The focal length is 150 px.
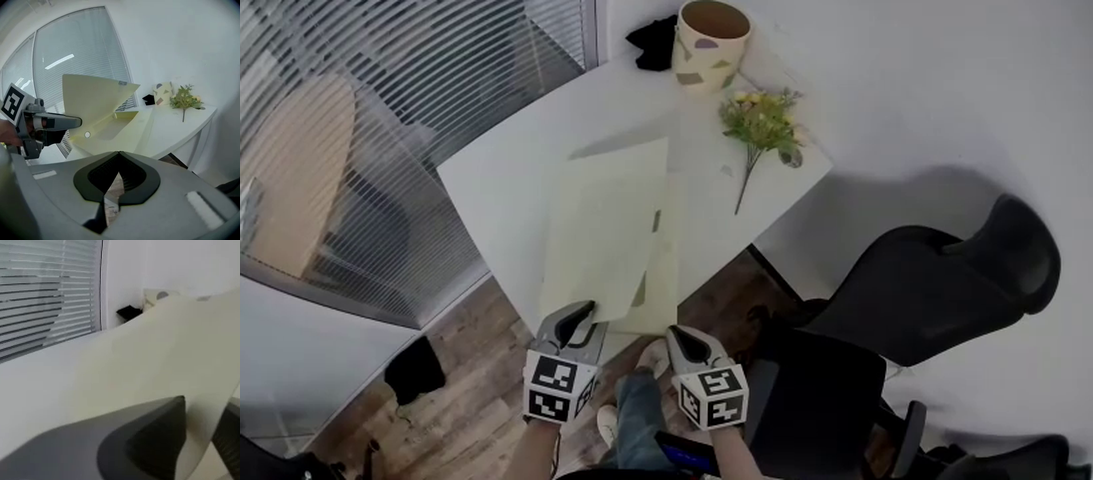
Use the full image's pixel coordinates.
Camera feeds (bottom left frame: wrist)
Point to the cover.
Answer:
[189,341]

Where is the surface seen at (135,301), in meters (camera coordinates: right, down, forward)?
(0.068, -0.310, 0.784)

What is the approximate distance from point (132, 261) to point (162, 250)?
0.173m

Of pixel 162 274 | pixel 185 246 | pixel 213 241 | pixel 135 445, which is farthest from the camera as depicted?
pixel 162 274

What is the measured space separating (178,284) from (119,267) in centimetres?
30.2

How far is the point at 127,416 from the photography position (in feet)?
0.242

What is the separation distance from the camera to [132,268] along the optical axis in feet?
2.284

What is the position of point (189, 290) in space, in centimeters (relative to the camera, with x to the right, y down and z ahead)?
(32.1, -34.1, 63.2)

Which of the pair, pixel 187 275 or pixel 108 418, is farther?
pixel 187 275

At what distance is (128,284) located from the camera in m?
0.716

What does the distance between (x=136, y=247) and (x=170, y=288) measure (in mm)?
283

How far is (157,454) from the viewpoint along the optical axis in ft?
0.241

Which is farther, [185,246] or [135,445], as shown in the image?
[185,246]

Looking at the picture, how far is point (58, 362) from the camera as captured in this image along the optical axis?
46.2 centimetres

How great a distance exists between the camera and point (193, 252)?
1.787ft

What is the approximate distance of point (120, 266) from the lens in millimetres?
644

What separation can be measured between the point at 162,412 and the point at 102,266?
674mm

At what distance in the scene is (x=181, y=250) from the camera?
57.6 centimetres
